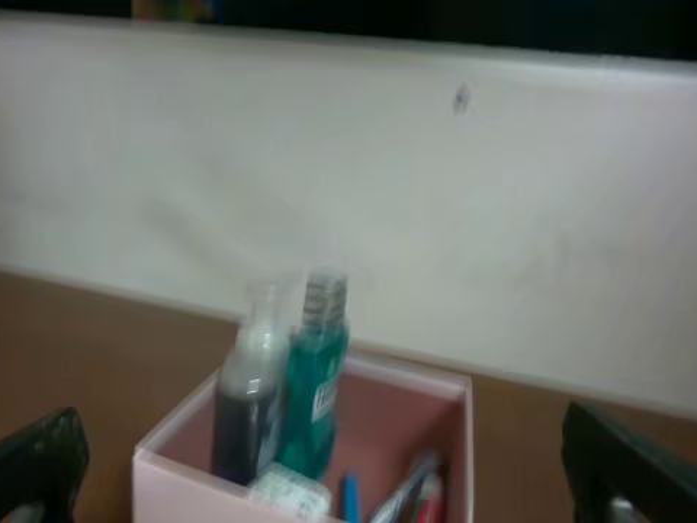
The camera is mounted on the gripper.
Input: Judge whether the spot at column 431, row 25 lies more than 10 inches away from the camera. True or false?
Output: true
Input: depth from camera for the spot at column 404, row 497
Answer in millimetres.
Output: 372 millimetres
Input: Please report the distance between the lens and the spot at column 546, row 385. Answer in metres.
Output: 0.627 metres
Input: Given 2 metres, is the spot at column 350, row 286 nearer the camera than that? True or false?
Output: true
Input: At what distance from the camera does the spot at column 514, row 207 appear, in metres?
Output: 0.585 metres
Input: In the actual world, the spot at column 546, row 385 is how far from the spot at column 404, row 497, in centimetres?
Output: 33.2 centimetres
